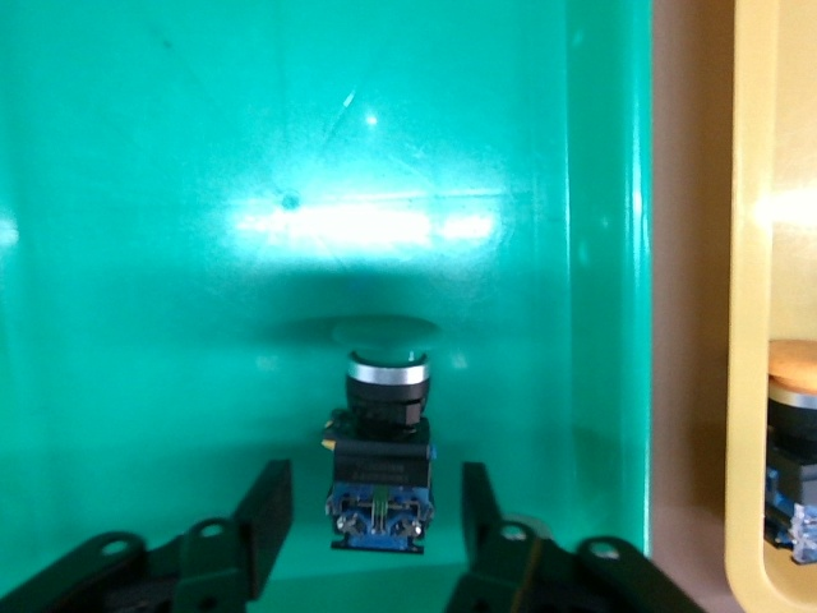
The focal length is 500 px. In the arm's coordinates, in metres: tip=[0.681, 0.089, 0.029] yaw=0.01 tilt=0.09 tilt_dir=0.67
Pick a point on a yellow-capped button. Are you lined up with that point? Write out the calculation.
Yellow-capped button: pixel (794, 454)
Going straight down, the gripper lands at: (379, 487)
Offset right in the picture ≈ 0.157 m
Offset up in the picture ≈ 0.000 m
Picture right, in the arm's axes = (cos(yaw), sin(yaw)) = (cos(0.01), sin(0.01)) = (1.000, 0.010)
Picture up, in the arm's axes = (-sin(yaw), cos(yaw)) = (-0.010, 1.000)
Move = offset right × picture right + offset up × picture up = 0.157 × (1.000, 0.010) + 0.000 × (-0.010, 1.000) = (0.157, 0.002) m
New position = tip + move = (0.681, 0.089) + (0.157, 0.002) = (0.838, 0.091) m
Distance to move = √(0.157² + 0.002²) = 0.157 m
Lined up (within 0.02 m)? 0.157 ≥ 0.02, so no
